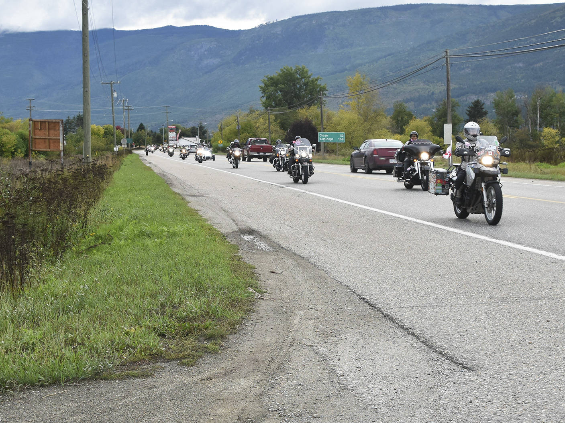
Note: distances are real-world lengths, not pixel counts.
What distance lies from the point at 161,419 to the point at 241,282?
346 centimetres

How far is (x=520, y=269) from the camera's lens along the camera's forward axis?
25.2ft

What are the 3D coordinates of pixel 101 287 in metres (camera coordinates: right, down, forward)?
(-1.83, 0.77, 6.84)

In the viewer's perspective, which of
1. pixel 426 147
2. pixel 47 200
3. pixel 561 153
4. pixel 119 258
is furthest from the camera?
pixel 561 153

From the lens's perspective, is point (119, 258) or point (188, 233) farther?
point (188, 233)

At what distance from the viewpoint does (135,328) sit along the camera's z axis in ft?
17.6

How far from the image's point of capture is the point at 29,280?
290 inches

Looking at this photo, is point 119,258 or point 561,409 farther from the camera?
point 119,258

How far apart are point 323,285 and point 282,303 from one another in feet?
3.02

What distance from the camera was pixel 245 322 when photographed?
5.84 metres

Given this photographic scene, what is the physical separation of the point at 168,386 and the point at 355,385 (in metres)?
1.18

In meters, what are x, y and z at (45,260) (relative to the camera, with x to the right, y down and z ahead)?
(-3.01, 0.63, 8.60)

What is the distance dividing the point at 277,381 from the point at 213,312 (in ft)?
5.64

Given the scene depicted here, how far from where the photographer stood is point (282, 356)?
4.88 m

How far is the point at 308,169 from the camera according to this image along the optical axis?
79.3ft

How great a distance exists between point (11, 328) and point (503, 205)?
1144cm

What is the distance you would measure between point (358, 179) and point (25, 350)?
70.9 feet

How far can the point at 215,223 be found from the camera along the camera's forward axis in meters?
12.9

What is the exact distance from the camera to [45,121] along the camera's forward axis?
97.6 feet

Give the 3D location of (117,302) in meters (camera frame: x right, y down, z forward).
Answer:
(-1.51, 0.83, 6.17)

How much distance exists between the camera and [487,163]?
38.0 feet

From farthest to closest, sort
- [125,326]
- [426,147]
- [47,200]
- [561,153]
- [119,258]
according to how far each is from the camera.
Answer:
[561,153], [426,147], [47,200], [119,258], [125,326]

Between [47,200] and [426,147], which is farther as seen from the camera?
[426,147]
